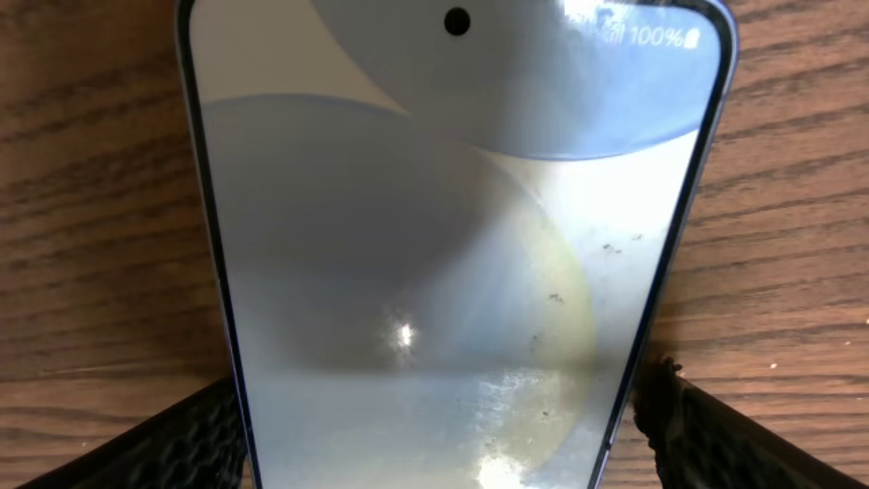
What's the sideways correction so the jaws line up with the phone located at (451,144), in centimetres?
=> 0.3 centimeters right
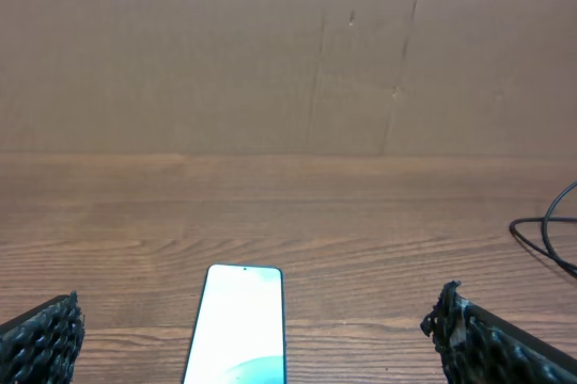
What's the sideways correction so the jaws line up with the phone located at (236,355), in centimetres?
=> 0.8 centimeters left
